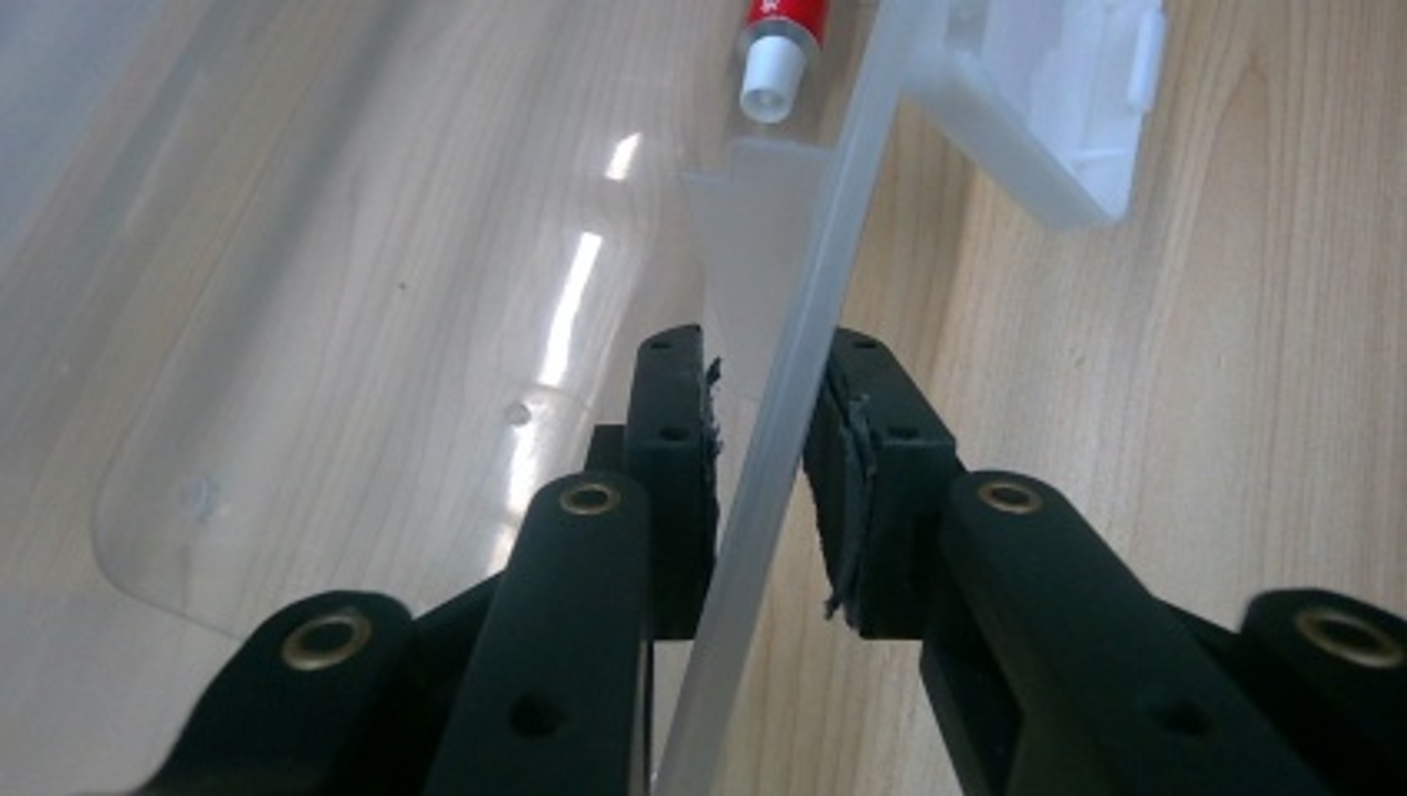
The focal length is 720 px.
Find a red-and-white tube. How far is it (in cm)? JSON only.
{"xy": [768, 87], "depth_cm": 17.9}
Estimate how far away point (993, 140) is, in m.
0.103
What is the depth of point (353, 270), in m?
0.200
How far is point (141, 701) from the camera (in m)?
0.172
